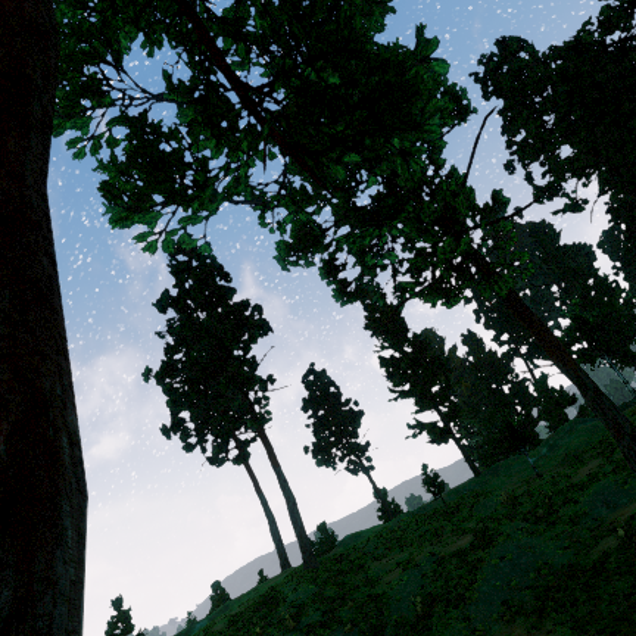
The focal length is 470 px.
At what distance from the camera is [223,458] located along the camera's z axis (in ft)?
148

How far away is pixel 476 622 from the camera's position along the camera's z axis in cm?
1573

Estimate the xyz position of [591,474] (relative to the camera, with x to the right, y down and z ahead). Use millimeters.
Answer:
(13954, 8022, 22430)

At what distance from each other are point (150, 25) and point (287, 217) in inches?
97.4

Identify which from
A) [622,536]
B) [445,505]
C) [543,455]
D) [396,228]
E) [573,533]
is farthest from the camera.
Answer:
[543,455]

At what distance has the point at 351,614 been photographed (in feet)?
65.2

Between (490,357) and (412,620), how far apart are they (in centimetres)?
5089

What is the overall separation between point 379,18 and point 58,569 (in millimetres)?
6963

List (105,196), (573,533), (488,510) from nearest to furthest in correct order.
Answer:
(105,196), (573,533), (488,510)

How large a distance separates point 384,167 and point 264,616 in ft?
97.1

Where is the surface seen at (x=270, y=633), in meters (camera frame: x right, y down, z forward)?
(-2.38, 16.33, 23.58)

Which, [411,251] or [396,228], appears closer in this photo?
[396,228]

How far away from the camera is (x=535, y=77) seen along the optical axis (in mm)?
41776

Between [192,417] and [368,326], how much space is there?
21216 mm

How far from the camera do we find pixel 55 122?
4.32 meters

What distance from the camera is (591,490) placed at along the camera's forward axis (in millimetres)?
20047

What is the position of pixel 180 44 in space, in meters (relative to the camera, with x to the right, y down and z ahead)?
(-1.51, -3.05, 5.67)

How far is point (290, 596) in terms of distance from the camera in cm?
2657

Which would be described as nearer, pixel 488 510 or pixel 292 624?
pixel 292 624

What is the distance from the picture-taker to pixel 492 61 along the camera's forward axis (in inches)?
1915

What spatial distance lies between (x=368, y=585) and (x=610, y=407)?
17.0 meters

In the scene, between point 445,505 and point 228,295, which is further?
point 228,295

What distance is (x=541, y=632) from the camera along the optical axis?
13430 millimetres
